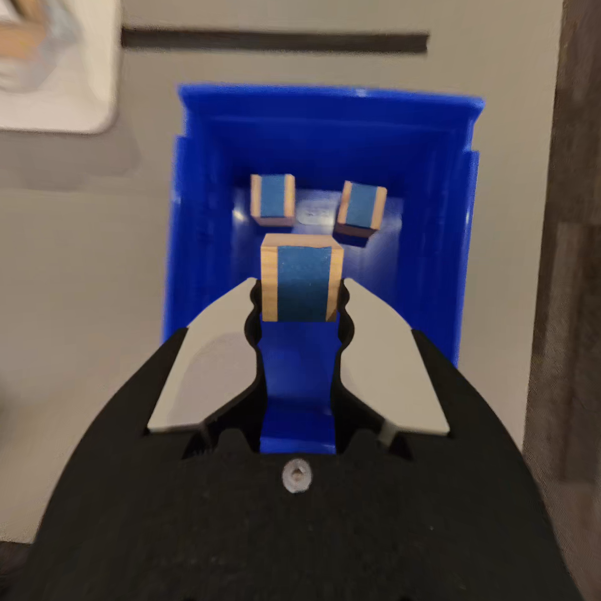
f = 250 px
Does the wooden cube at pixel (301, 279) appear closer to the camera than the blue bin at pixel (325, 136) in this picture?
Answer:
yes
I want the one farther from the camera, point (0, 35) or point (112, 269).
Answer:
point (112, 269)
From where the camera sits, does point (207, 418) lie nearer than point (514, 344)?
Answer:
yes
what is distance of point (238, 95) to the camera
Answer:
17.8 cm
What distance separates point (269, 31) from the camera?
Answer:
27.4 cm
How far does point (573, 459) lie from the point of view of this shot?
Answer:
96.5 cm
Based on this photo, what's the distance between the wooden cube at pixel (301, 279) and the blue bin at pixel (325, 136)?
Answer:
15.9 cm
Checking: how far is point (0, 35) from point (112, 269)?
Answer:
19.3 cm
